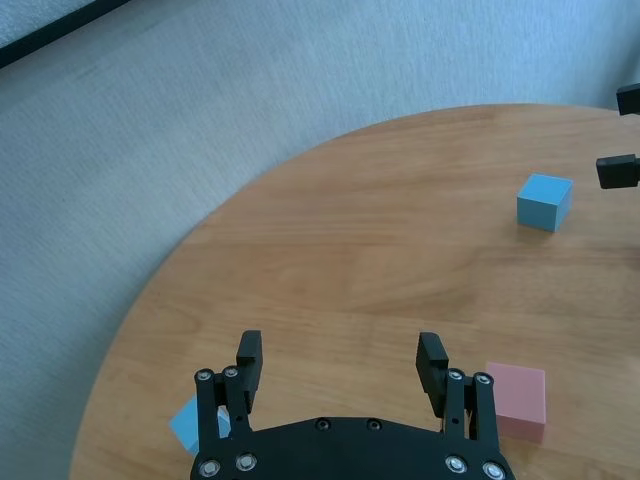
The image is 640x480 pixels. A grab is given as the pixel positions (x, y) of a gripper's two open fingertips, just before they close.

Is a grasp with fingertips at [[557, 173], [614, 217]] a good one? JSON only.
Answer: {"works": false, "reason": "misses"}

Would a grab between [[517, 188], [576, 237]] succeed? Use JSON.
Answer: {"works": true}

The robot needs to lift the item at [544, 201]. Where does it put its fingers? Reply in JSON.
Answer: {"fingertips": [[511, 202], [579, 219]]}

